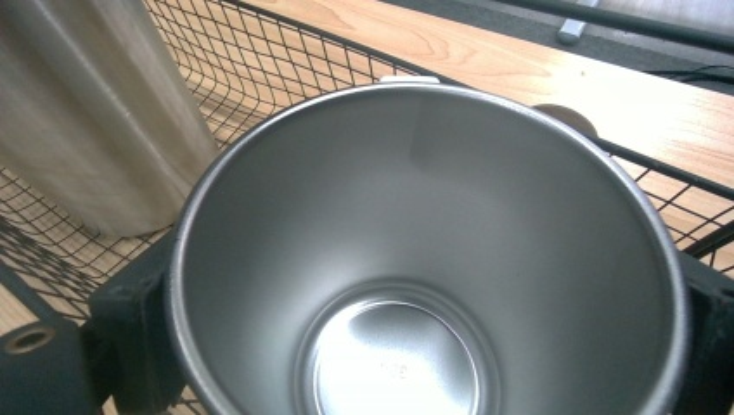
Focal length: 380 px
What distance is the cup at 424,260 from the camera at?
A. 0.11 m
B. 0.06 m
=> A
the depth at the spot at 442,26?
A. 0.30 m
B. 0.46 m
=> A
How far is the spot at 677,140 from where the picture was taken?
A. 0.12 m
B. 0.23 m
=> B
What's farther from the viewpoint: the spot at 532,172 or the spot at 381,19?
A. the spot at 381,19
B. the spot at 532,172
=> A
